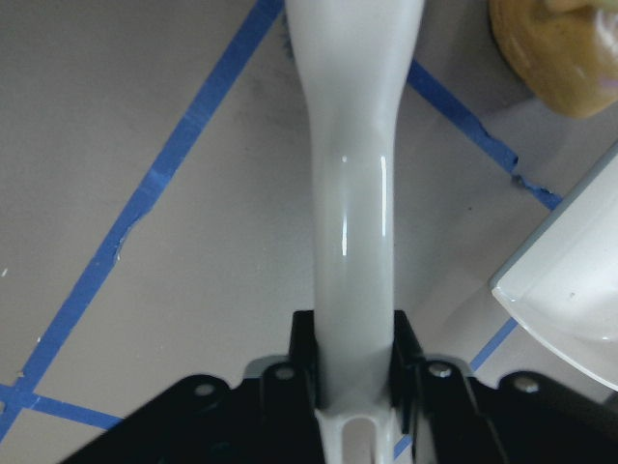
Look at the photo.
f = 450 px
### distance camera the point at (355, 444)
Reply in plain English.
In camera coordinates, the point at (355, 444) has a depth of 139 millimetres.

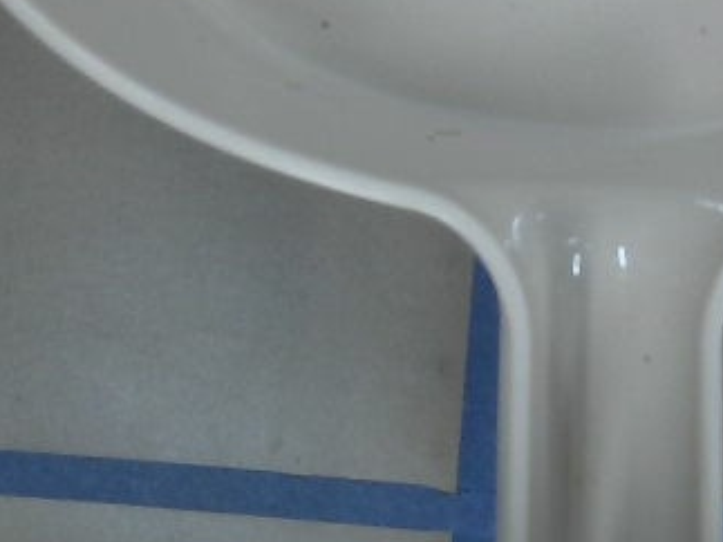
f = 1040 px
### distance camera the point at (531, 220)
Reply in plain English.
In camera coordinates, the point at (531, 220) has a depth of 131 millimetres.

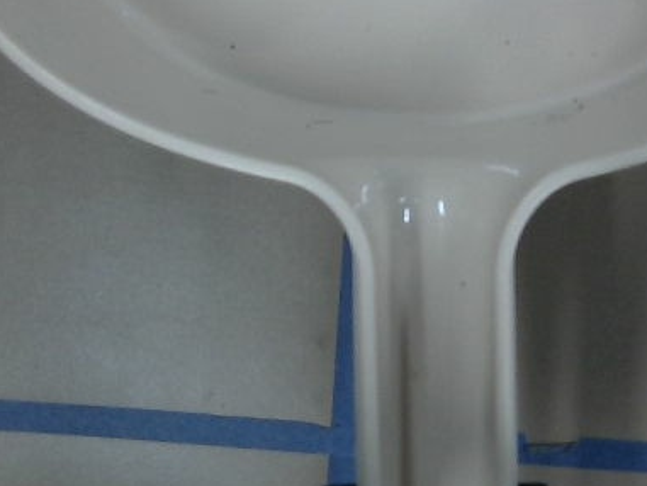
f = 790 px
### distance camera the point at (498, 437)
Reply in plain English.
In camera coordinates, the point at (498, 437) has a depth of 145 millimetres.

